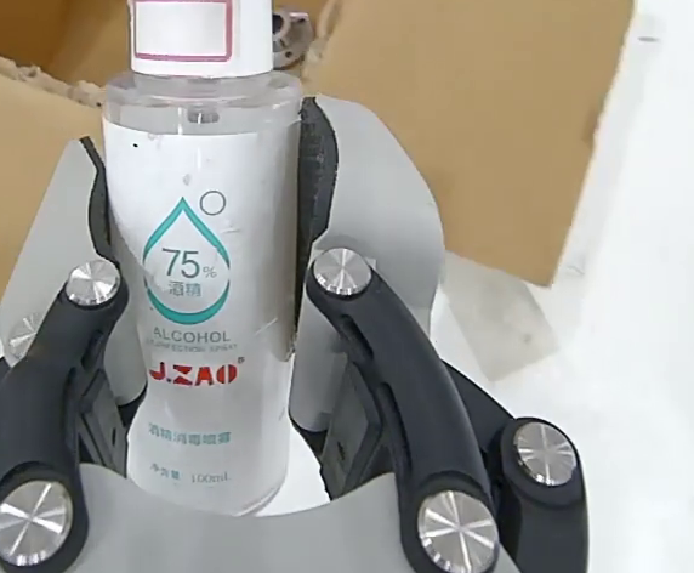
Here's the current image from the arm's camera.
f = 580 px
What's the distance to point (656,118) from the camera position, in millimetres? 389mm.
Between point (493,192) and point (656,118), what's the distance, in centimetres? 21.6cm.
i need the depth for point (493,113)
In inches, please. 9.8in.
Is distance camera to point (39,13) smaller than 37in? Yes.
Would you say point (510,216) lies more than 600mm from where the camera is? No.
